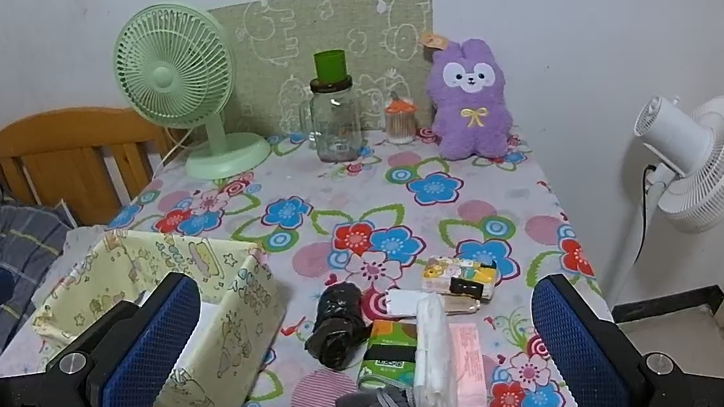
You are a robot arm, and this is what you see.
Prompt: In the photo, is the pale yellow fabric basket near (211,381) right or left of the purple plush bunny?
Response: left

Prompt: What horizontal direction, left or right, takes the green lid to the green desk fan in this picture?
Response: left

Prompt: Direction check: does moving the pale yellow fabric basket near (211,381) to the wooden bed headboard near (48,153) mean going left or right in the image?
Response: left

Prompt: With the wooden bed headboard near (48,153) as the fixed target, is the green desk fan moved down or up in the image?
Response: down

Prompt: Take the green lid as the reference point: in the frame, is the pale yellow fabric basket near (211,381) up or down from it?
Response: down

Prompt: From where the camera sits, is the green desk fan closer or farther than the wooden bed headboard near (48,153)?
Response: closer

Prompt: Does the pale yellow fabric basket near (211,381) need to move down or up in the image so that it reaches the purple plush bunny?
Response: up

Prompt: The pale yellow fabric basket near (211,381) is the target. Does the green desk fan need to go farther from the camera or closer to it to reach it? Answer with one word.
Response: closer

